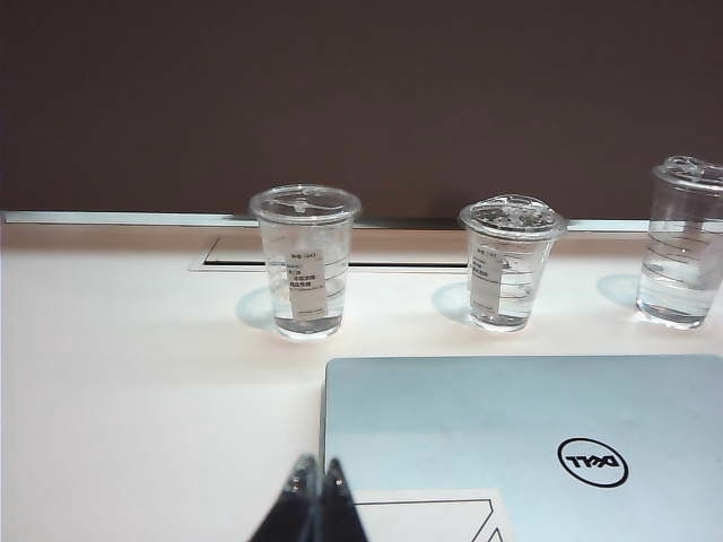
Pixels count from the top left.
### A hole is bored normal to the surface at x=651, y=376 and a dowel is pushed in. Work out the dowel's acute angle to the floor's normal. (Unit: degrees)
0 deg

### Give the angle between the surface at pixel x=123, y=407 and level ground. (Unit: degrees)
0 deg

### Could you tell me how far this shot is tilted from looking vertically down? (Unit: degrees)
66 deg

